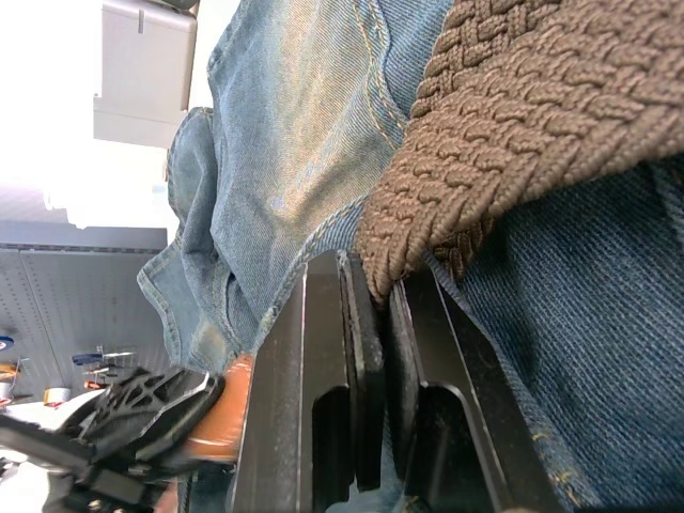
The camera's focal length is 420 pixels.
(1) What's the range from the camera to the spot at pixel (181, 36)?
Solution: The estimated depth of the spot at pixel (181, 36) from the camera is 55.4 cm.
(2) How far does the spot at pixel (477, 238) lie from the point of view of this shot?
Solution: Relative to the camera, the spot at pixel (477, 238) sits at a depth of 8.8 cm.
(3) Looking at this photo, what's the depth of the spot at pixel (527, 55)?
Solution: The depth of the spot at pixel (527, 55) is 7.0 cm.
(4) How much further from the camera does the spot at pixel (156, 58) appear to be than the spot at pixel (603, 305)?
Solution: Relative to the spot at pixel (603, 305), the spot at pixel (156, 58) is further back by 48.1 cm.
